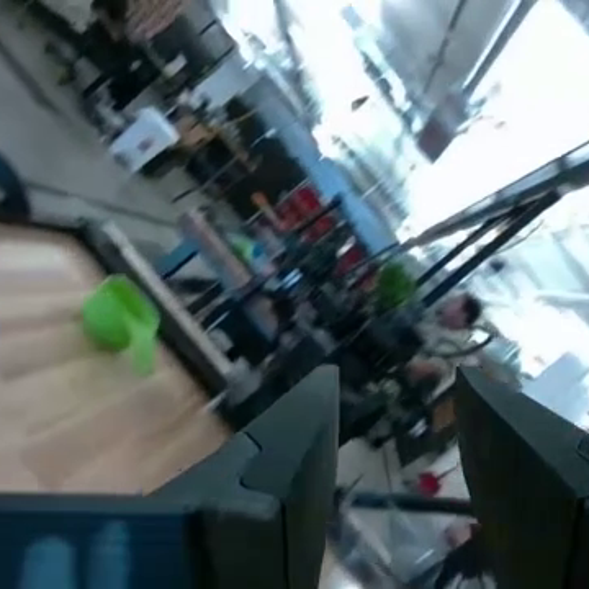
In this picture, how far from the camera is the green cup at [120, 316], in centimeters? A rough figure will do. Approx. 59 cm.
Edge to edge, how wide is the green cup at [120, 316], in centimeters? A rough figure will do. Approx. 10 cm.
